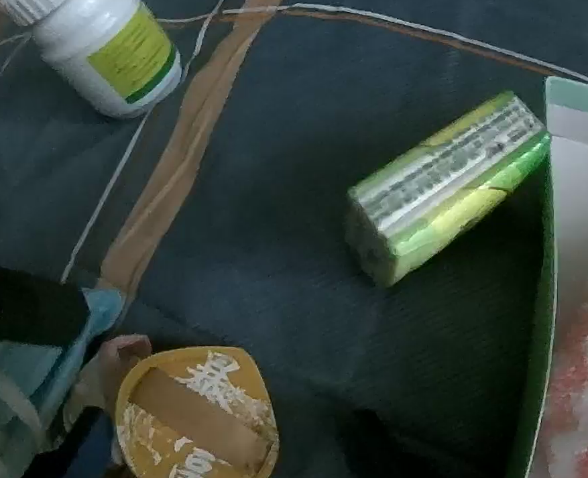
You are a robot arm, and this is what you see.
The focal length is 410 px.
camera to pixel (531, 246) distance pls
Use m. A rough figure will do. Answer in JSON.
Answer: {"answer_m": 0.13}
Okay, pixel (234, 311) versus pixel (224, 466): which one's closer to the camera? Answer in JSON.
Answer: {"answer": "pixel (224, 466)"}
Work out whether pixel (147, 366) or pixel (357, 446) is the more distant one. Answer in JSON.
Answer: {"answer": "pixel (147, 366)"}
From where the camera sits, does pixel (448, 393) lie nearer than pixel (184, 112)? Answer in JSON.
Answer: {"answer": true}
How far off is pixel (184, 112) from pixel (357, 446)? Use m. A rough figure will do. Answer in JSON.
Answer: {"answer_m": 0.17}
